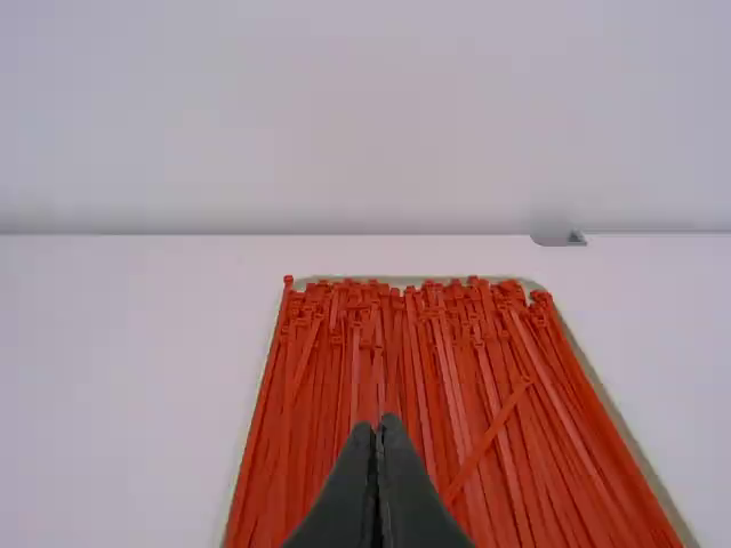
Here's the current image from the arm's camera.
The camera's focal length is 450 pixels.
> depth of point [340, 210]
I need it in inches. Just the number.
22.5
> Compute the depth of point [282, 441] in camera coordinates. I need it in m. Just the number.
0.294
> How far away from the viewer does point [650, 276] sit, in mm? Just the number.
492
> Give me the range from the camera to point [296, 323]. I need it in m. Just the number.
0.391
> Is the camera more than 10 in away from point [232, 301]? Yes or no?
Yes
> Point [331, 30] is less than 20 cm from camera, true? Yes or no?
No
